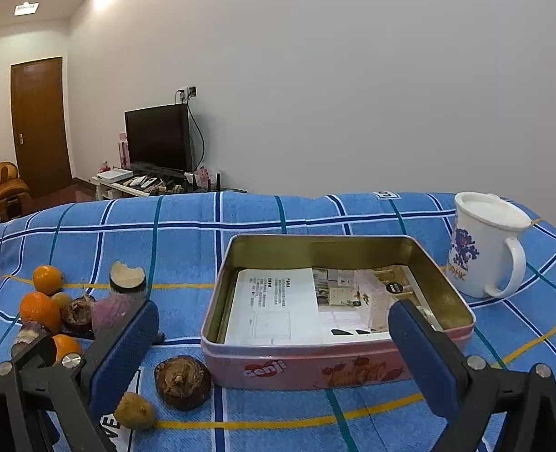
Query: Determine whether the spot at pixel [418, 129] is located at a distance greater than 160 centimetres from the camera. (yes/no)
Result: No
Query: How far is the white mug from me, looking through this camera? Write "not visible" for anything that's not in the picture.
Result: 22.9 centimetres
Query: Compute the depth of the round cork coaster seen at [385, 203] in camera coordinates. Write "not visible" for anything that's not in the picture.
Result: not visible
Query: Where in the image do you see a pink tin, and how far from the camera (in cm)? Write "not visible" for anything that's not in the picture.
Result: [360, 372], 16.8 centimetres
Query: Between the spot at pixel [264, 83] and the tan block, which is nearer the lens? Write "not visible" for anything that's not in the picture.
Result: not visible
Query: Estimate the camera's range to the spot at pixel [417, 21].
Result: 83.0 centimetres
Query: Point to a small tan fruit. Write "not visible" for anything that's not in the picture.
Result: [135, 410]
